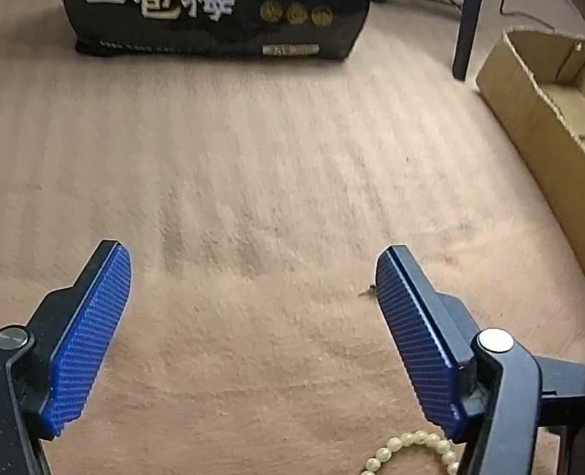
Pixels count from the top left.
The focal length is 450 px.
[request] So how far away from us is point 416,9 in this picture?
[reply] 43.3 cm
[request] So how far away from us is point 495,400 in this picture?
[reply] 6.8 cm
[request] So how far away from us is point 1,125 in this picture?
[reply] 25.3 cm
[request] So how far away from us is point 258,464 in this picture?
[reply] 19.8 cm
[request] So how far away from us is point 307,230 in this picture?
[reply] 26.7 cm
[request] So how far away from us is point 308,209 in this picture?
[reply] 27.5 cm
